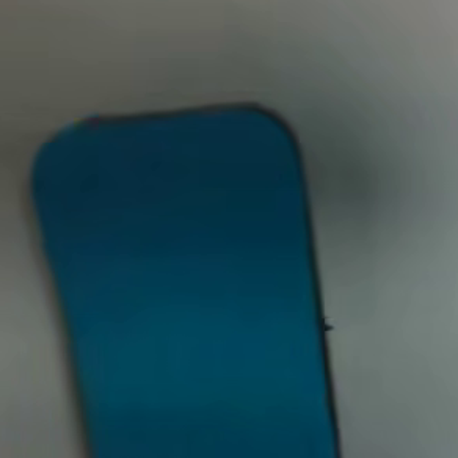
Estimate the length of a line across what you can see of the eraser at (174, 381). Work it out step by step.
True size ~ 5.2 cm
Edges: (76, 398), (327, 357)
Apparent size = sqrt((327 - 76)**2 + (398 - 357)**2) = 254 px
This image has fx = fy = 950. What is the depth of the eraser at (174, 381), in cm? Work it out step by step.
Depth = focal length * true size / apparent size = 950 * 5.2 / 254 = 19.4 cm
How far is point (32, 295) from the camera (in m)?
0.208
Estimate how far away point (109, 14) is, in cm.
19.6
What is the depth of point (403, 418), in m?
0.214
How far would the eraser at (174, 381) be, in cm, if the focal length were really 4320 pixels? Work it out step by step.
Depth = focal length * true size / apparent size = 4320 * 5.2 / 254 = 88.4 cm
